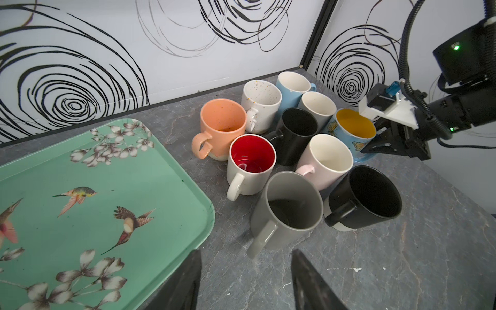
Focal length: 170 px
Measure longest side of the orange mug located at x=223, y=115. (Unit: centimeters) Just the number.
11.6
Which one is closer to the lens, the black mug located at x=364, y=196 or the grey mug located at x=272, y=221, in this image?
grey mug
What is the distance between the camera and the orange mug located at x=223, y=115 (centimeters)? Just the number.
36.9
When you look at this photo, can you tell me which of the two, the speckled white mug located at x=262, y=97 or the green tray, is positioned farther away from the camera that took it?
speckled white mug
